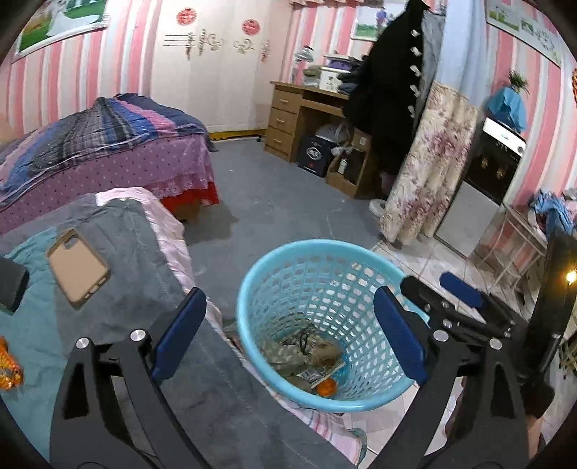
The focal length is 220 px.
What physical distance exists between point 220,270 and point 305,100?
4.961 feet

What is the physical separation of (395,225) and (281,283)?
99.8 cm

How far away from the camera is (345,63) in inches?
59.79

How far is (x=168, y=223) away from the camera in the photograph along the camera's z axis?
469mm

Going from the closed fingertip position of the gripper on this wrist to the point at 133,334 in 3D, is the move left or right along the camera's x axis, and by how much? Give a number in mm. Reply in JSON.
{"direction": "left", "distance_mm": 59}

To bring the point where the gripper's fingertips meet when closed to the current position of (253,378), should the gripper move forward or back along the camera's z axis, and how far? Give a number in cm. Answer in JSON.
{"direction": "forward", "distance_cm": 4.0}

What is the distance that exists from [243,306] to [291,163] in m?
1.903

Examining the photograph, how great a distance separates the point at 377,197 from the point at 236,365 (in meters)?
1.746

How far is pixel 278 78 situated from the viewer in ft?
7.525

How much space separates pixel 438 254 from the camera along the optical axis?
1.260 m

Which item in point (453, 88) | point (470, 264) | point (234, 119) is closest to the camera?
point (453, 88)

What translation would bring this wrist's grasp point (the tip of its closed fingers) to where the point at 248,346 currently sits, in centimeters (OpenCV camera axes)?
(-3.8, 7.5, 5.7)

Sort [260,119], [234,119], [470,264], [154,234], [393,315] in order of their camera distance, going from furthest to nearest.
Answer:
[260,119]
[234,119]
[470,264]
[154,234]
[393,315]

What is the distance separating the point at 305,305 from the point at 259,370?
234 millimetres

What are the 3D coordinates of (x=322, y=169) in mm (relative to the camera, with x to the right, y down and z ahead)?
(284, -509, 1817)

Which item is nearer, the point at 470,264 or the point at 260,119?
the point at 470,264

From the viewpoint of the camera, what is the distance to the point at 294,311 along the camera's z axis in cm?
39.9

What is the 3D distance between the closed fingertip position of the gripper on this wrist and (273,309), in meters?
0.245

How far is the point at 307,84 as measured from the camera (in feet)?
6.311

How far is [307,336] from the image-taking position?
0.399 meters

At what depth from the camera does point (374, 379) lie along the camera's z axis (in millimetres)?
259

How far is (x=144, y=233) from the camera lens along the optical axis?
0.273 meters

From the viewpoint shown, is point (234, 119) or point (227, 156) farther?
point (234, 119)

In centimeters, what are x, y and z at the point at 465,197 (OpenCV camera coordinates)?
(122.1, -21.9, 117.5)

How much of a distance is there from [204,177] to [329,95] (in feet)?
3.976

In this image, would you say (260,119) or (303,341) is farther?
(260,119)

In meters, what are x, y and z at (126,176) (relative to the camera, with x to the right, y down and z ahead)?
(-0.615, -0.201, 0.665)
